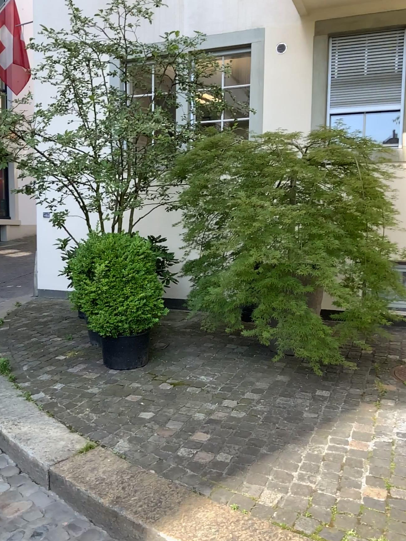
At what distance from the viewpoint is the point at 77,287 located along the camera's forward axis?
12.5 feet

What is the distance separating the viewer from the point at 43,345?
4498mm

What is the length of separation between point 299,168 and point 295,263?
2.22 feet

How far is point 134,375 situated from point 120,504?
5.24ft

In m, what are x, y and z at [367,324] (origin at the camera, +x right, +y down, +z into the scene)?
(1.26, 0.41, 3.80)

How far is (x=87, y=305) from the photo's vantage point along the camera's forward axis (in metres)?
3.79

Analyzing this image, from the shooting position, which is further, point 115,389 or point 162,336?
point 162,336

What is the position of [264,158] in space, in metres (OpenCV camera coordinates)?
(0.45, -0.81, 3.62)

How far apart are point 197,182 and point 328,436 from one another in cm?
204

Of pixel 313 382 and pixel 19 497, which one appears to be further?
pixel 313 382

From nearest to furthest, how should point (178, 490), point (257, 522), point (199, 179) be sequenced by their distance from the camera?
point (257, 522) < point (178, 490) < point (199, 179)

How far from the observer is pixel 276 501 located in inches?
85.4

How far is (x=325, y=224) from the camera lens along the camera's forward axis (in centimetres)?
356

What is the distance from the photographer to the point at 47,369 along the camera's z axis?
153 inches

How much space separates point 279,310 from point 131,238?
1296mm

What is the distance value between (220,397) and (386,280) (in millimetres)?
1528

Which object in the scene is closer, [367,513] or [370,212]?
[367,513]

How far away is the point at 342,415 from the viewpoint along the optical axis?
9.91 feet

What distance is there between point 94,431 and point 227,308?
1566 mm

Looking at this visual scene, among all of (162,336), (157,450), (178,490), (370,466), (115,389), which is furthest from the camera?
(162,336)

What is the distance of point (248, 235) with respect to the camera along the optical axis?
140 inches

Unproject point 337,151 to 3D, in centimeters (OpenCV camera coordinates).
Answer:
(98, -86, 362)

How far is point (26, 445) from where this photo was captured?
2705 mm
